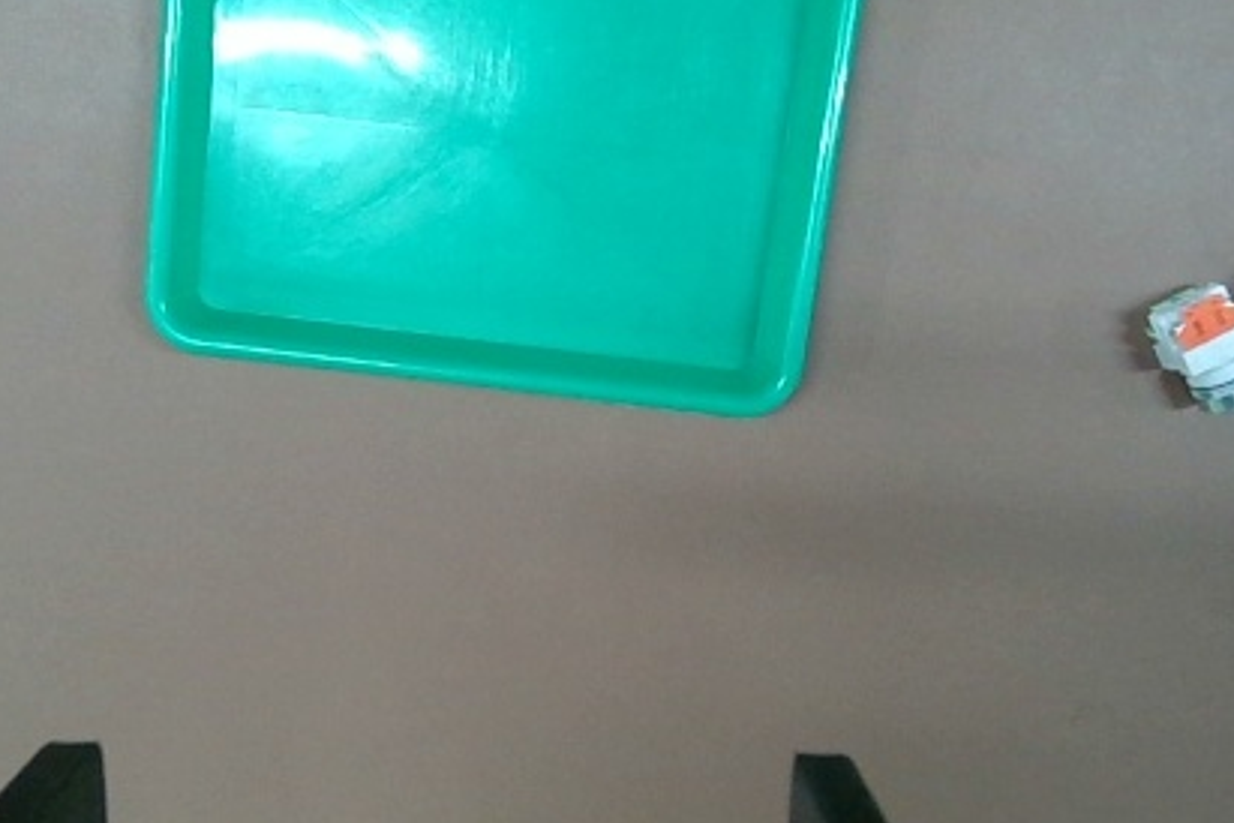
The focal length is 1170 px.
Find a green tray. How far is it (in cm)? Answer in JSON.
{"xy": [511, 124], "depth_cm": 59.7}
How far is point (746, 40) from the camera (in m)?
0.588
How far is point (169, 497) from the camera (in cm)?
63.4
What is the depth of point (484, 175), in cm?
60.1
